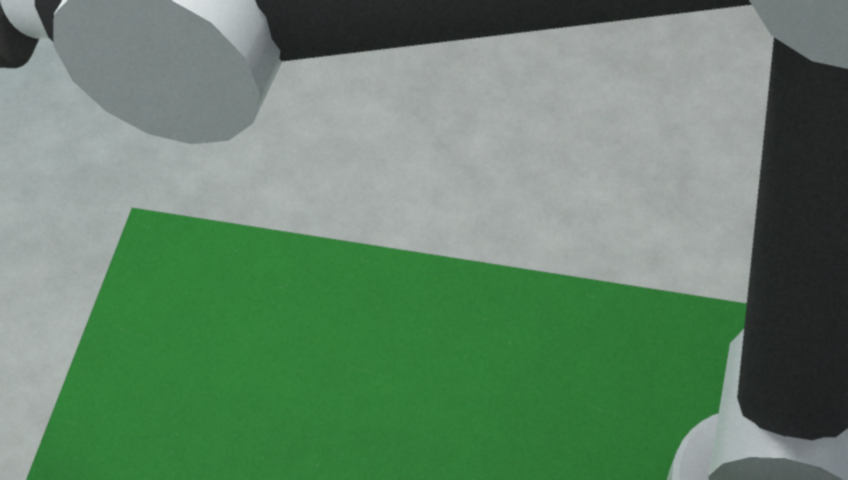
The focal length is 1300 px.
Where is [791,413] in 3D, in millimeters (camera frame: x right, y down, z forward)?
(206, 97, 729)

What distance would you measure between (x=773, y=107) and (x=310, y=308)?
48.9 centimetres

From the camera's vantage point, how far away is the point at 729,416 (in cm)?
78.5

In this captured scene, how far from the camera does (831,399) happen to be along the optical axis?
2.351 feet

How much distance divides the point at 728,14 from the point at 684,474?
1.418 metres

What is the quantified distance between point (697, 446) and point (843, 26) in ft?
1.506

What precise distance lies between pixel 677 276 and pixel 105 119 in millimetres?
891

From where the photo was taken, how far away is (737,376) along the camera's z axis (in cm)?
79.9

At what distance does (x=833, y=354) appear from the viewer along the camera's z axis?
67.9 cm

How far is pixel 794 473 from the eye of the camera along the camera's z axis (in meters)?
0.752

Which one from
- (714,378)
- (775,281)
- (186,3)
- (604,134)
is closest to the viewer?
(186,3)

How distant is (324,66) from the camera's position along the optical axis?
6.765ft

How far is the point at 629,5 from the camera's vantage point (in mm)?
502

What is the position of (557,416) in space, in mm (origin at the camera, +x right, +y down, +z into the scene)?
(96, 127, 937)

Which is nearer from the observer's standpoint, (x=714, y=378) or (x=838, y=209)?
(x=838, y=209)

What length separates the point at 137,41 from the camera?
1.699ft

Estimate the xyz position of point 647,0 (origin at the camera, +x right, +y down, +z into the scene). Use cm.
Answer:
(8.6, -9.2, 49.9)

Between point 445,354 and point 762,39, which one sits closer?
point 445,354

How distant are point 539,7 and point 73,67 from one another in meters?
0.196

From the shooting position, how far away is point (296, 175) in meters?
1.932

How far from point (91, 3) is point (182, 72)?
4.4cm

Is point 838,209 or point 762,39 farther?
point 762,39

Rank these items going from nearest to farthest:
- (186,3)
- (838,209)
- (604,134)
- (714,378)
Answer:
1. (186,3)
2. (838,209)
3. (714,378)
4. (604,134)
